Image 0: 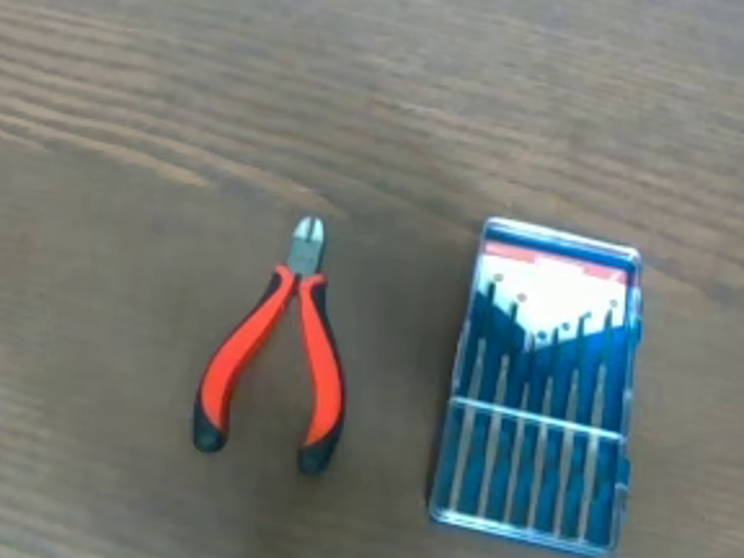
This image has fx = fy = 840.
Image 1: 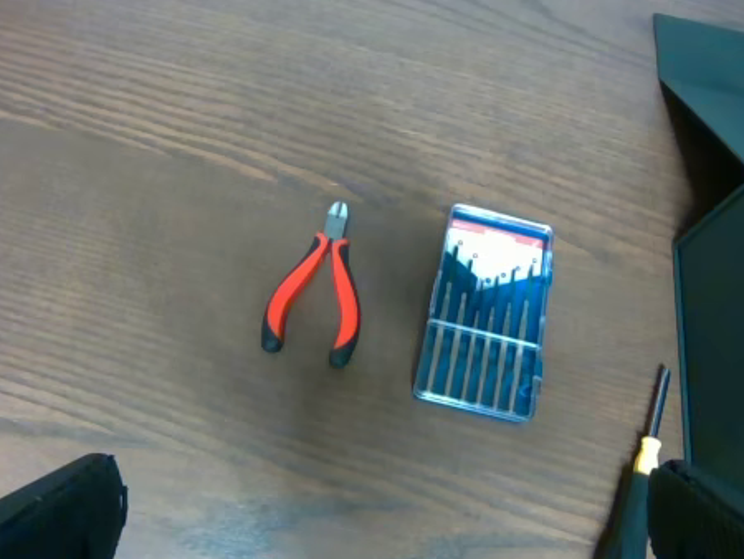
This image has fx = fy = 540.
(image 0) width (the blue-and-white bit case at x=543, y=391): 7.3cm
